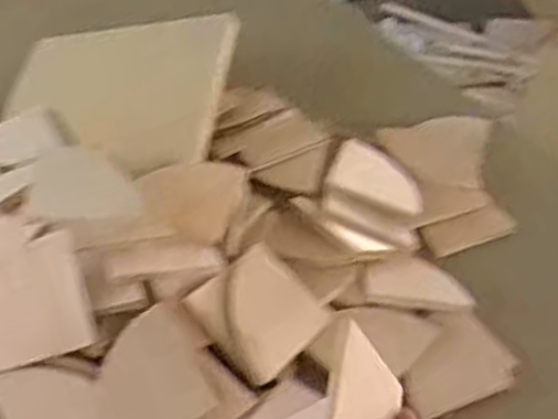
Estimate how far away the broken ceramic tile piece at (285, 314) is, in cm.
73.0
